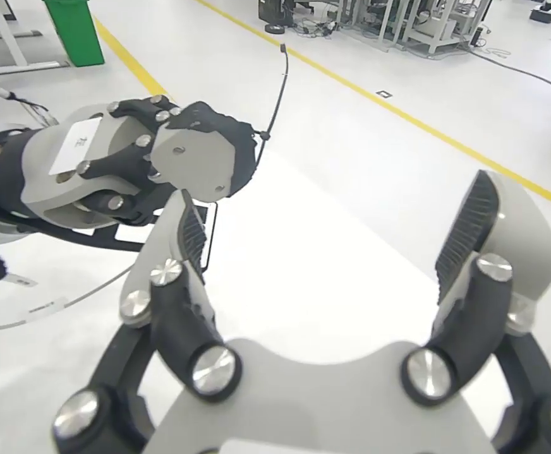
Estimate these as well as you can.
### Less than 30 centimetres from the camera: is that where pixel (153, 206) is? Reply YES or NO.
YES.

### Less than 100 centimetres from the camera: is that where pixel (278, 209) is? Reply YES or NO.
YES.

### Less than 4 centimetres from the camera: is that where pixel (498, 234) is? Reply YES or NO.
NO.

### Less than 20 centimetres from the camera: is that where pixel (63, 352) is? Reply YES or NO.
NO.

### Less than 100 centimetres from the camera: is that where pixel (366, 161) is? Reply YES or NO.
NO.

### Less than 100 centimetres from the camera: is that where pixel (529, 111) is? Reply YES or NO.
NO.

